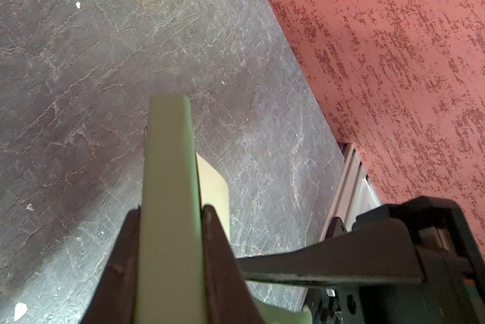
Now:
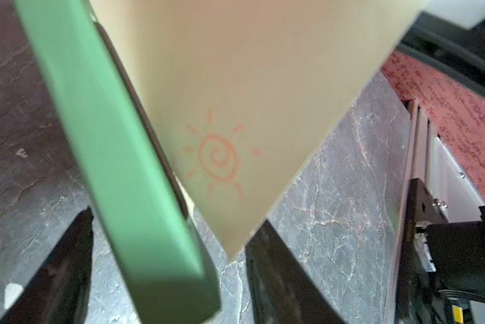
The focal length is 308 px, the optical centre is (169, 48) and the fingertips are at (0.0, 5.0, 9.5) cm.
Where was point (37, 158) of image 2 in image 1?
[40, 210]
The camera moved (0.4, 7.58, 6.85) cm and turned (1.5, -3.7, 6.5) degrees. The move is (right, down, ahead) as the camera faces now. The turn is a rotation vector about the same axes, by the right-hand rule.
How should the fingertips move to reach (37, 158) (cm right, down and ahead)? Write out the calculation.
In image 1: (40, 210)
Lens distortion: small, but non-square pixels can throw off triangulation
Depth ≈ 17.2 cm
Right of the camera ≈ -7.3 cm
Down from the camera ≈ 5.7 cm
Offset = (right, down, depth) − fingertips = (-7.3, 5.7, 17.2) − (0.0, 5.0, 9.5) = (-7.3, 0.7, 7.7) cm
Between the fingers? no
